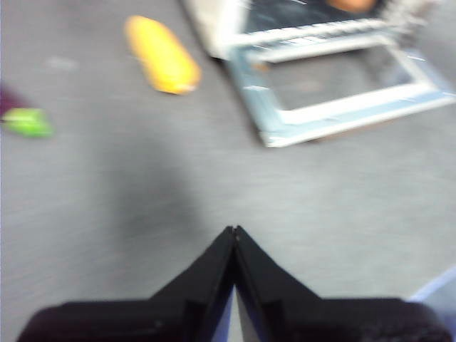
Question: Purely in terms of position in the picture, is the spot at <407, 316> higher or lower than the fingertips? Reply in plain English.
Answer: The spot at <407, 316> is lower in the picture.

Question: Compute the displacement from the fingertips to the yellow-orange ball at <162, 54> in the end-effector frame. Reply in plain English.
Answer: Estimate: 9.2 centimetres to the left, 6.6 centimetres up and 33.4 centimetres forward.

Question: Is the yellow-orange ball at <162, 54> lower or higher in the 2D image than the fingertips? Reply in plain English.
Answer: The yellow-orange ball at <162, 54> is higher in the 2D image.

